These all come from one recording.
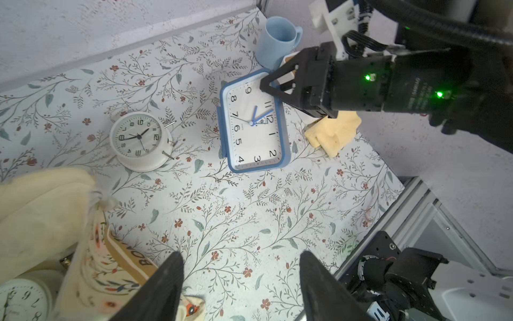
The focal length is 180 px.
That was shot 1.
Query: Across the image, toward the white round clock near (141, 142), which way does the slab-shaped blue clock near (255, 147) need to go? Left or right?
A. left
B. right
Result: A
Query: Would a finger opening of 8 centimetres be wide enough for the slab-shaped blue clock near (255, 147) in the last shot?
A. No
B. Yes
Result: A
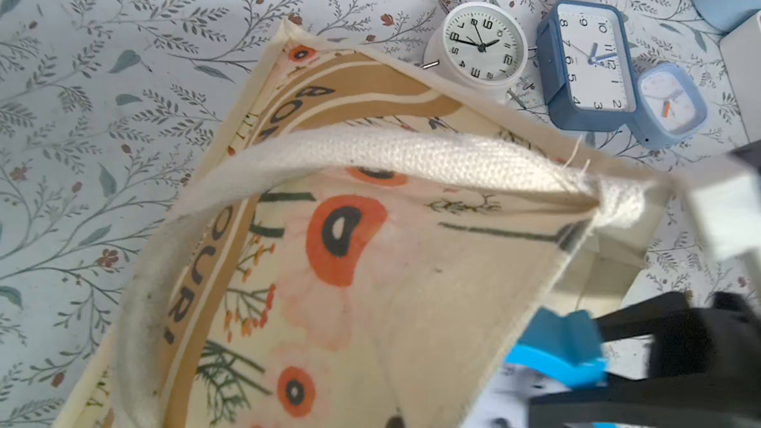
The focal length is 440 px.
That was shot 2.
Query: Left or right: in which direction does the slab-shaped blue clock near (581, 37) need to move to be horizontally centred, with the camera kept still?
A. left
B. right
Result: A
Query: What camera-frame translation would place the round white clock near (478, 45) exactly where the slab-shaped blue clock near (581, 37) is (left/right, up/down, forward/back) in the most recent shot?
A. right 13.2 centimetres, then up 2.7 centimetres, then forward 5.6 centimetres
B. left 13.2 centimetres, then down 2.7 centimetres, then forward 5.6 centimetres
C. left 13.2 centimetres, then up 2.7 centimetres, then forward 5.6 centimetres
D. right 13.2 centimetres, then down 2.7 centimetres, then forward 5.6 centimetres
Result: A
